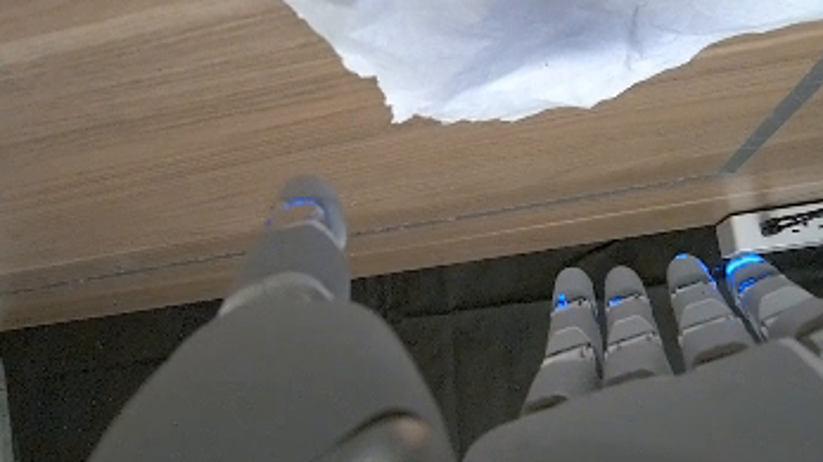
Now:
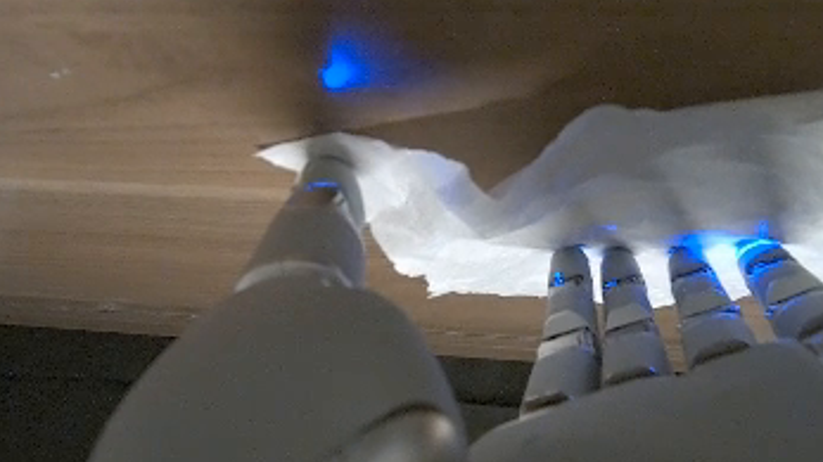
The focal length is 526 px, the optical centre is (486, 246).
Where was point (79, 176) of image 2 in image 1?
[20, 30]
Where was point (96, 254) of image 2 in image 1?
[80, 172]
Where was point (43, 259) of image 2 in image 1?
[36, 196]
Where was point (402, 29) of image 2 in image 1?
out of view
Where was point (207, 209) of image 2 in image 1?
[153, 53]
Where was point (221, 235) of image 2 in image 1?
[181, 99]
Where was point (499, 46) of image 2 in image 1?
out of view
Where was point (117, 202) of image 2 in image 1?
[68, 66]
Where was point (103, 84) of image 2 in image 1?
out of view
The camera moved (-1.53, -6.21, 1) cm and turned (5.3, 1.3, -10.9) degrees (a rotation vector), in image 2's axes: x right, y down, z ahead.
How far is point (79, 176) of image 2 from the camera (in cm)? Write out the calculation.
In image 1: (20, 30)
Lens distortion: small, but non-square pixels can throw off triangulation
Depth ≈ 18.2 cm
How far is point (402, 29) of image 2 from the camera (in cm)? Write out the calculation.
In image 1: out of view, so can't triangulate
Depth ≈ 9.6 cm
